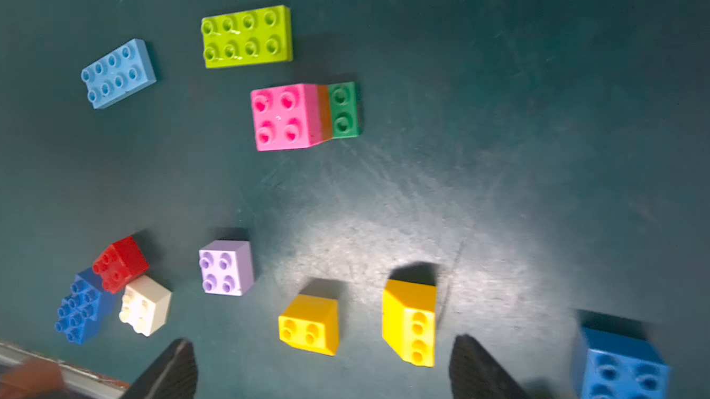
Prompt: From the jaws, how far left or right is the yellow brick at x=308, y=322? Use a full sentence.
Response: The sideways correction needed to align the end effector with the yellow brick at x=308, y=322 is 0.4 cm left.

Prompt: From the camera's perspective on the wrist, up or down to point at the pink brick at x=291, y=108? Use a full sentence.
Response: Pointing the TCP at the pink brick at x=291, y=108 means moving it in the image up.

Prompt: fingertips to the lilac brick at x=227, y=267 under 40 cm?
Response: Yep.

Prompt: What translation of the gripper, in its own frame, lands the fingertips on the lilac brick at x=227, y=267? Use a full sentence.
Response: The fingertips will meet the lilac brick at x=227, y=267 after a gripper-frame move of 6.2 cm left, 8.8 cm down and 13.2 cm forward.

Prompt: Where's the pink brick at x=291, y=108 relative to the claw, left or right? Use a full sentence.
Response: With respect to the fingers, the pink brick at x=291, y=108 is located on the left.

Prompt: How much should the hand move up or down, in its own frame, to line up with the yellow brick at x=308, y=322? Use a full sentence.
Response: The up/down move of the end effector in its own frame that lines it up with the yellow brick at x=308, y=322 is 10.1 cm down.

